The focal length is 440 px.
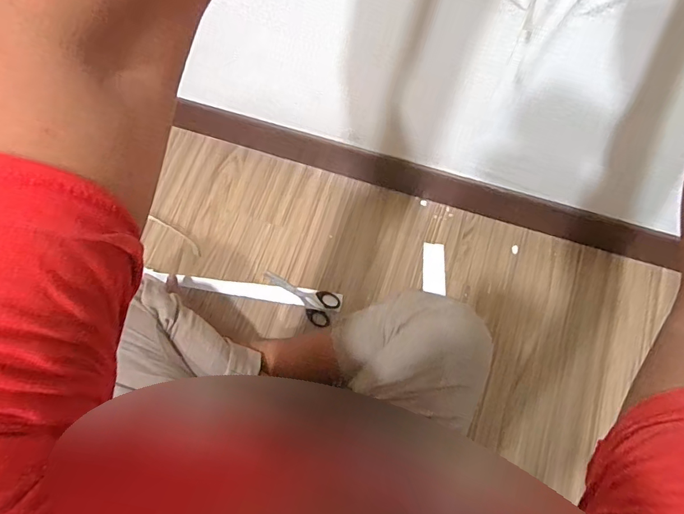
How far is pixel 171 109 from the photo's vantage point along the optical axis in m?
0.219

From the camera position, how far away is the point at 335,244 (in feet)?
2.788

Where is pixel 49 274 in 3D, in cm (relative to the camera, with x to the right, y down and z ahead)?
(-10.5, 0.6, 15.8)

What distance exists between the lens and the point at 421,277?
0.826 meters

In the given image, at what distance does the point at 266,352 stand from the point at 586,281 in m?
0.589

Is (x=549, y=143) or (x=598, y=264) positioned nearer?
(x=549, y=143)

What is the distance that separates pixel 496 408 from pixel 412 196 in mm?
419

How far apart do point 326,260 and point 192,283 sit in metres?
0.255

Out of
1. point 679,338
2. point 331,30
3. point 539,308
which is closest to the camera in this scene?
point 679,338

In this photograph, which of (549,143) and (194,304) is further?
(194,304)

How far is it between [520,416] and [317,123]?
23.77 inches

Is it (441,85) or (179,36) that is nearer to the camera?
(179,36)

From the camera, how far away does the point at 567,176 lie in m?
0.663

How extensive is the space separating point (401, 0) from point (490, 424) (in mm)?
650

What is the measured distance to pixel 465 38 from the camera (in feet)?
1.694

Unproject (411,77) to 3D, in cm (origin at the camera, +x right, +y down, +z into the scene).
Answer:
(9.4, -24.4, 60.3)

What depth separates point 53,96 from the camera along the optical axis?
0.519 ft

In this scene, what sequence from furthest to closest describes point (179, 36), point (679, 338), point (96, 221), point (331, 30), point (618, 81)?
point (331, 30)
point (618, 81)
point (679, 338)
point (179, 36)
point (96, 221)

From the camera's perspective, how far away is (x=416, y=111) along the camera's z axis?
26.04 inches

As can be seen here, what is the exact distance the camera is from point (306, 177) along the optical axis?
2.966ft

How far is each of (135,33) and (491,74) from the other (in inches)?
18.76

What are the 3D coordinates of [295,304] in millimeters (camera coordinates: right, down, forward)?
(-85, 88, 811)

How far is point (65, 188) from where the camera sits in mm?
161
